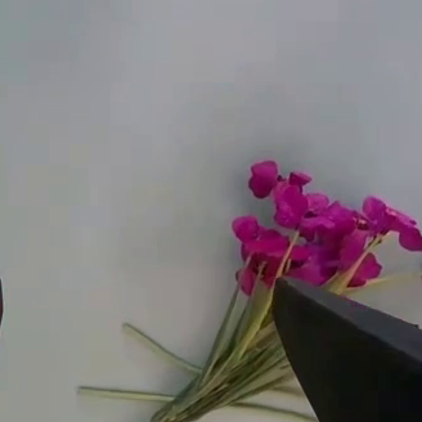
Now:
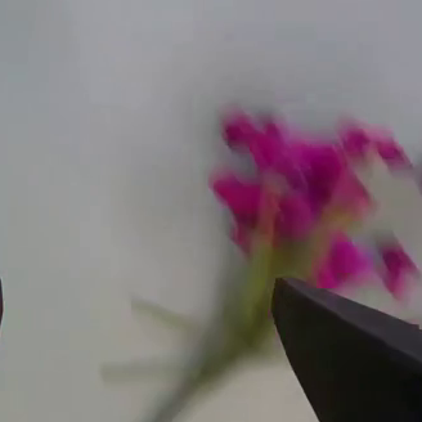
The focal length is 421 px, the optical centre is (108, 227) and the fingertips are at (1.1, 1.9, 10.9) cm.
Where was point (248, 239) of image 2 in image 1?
[256, 286]
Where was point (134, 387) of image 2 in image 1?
[109, 409]
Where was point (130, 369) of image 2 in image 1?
[108, 391]
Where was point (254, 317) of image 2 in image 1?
[244, 360]
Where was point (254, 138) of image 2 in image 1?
[278, 184]
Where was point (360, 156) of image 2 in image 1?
[378, 227]
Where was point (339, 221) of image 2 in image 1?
[345, 283]
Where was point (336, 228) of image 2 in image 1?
[343, 291]
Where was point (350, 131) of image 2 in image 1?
[371, 202]
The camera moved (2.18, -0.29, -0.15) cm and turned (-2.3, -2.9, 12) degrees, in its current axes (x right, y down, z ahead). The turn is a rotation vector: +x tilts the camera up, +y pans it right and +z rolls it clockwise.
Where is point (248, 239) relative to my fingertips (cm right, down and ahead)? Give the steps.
Same point in image 1: (256, 286)
Lens distortion: small
Without the rotation = (256, 286) rotated by (2.3, 2.9, -12) degrees = (287, 235)
Shift in x = 287 - 248 = 39 px
Pixels from centre = 287 - 108 = 179 px
Depth = (focal length · move right - pixels from centre · move ahead) / shift = (421 · 2.18 - 179 · (-0.15)) / 39 = (917.78 - (-26.85)) / 39 = 944.63 / 39 = 24.2 cm
Right of the camera = (x - centre x) · depth / focal length = (248 - 108) · 24.2 / 421 = 8.0 cm
Down from the camera = (y - centre y) · depth / focal length = (239 - 227) · 24.2 / 421 = 0.7 cm
From the fingertips = (right, down, depth) - fingertips = (8.0, 0.7, 24.2) - (1.1, 1.9, 10.9) = (6.9, -1.2, 13.3) cm
If I closed now, would that point be between the fingertips? no
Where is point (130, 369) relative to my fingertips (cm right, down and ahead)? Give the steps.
Same point in image 1: (108, 391)
Lens distortion: small
Without the rotation = (108, 391) rotated by (2.3, 2.9, -12) degrees = (161, 367)
Shift in x = 161 - 130 = 31 px
Pixels from centre = 161 - 108 = 53 px
Depth = (focal length · move right - pixels from centre · move ahead) / shift = (421 · 2.18 - 53 · (-0.15)) / 31 = (917.78 - (-7.95)) / 31 = 925.73 / 31 = 29.9 cm
Right of the camera = (x - centre x) · depth / focal length = (130 - 108) · 29.9 / 421 = 1.6 cm
Down from the camera = (y - centre y) · depth / focal length = (369 - 227) · 29.9 / 421 = 10.1 cm
From the fingertips = (right, down, depth) - fingertips = (1.6, 10.1, 29.9) - (1.1, 1.9, 10.9) = (0.5, 8.2, 19.0) cm
If I closed now, would that point be between the fingertips? no
